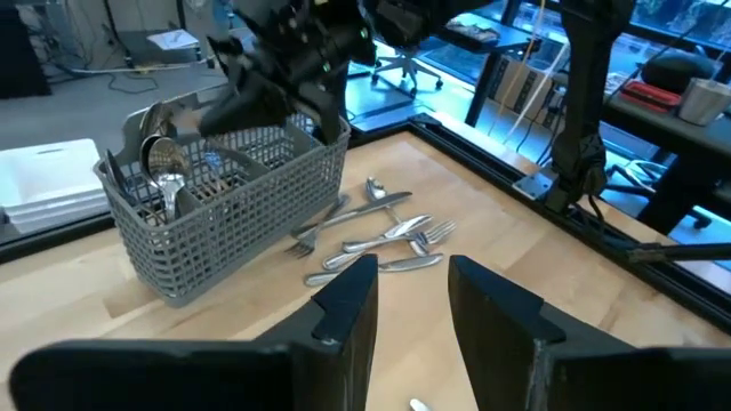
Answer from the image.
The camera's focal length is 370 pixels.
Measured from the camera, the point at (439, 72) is 350.3 centimeters away.
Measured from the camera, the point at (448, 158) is 82.2 centimeters away.
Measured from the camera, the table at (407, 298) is 50.5 centimeters away.
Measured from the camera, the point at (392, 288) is 51.5 centimeters away.
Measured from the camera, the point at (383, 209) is 64.3 centimeters away.
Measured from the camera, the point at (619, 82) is 87.6 centimeters away.
